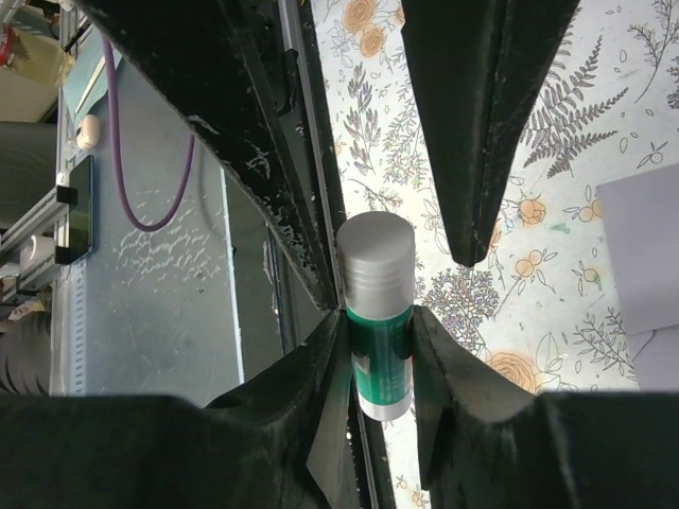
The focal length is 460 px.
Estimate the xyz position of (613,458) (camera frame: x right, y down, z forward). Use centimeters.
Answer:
(1.9, 1.4, 2.9)

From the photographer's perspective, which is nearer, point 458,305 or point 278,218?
point 278,218

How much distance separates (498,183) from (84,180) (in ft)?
2.644

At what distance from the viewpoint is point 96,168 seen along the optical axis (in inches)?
30.03

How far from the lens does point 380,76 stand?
408 mm

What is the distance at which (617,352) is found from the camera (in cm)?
25.5

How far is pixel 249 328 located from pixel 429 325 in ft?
1.201

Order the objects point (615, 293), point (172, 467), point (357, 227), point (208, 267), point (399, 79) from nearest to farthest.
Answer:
point (172, 467) < point (357, 227) < point (615, 293) < point (399, 79) < point (208, 267)

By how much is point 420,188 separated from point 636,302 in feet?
0.575

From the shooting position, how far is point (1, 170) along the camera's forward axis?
59.36 inches

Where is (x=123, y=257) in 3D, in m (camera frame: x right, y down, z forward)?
(-0.295, 0.004, 0.660)

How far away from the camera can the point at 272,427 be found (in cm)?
5.2

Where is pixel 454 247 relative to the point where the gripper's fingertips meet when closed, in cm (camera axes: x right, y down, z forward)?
(1.6, -2.2, -3.1)

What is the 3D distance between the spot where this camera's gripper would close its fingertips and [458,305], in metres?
0.193

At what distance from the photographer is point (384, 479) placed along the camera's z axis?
13.61 inches

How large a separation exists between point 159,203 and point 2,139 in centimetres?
124.9

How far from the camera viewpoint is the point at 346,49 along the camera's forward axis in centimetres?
44.2

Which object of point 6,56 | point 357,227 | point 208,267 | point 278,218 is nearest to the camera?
point 278,218

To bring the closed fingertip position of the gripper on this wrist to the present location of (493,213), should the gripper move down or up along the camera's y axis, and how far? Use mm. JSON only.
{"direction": "up", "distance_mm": 30}

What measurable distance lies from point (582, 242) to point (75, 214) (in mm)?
755

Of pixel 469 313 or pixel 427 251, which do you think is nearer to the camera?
pixel 469 313

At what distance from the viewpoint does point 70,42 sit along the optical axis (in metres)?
0.930

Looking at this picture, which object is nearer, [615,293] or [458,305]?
[615,293]

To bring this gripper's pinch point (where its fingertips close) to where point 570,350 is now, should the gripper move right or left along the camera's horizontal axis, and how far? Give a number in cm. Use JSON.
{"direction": "right", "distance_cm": 13.0}

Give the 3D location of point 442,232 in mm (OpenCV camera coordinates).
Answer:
(79, -17, 345)

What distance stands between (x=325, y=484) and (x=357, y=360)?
0.056 metres

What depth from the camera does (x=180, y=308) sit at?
550mm
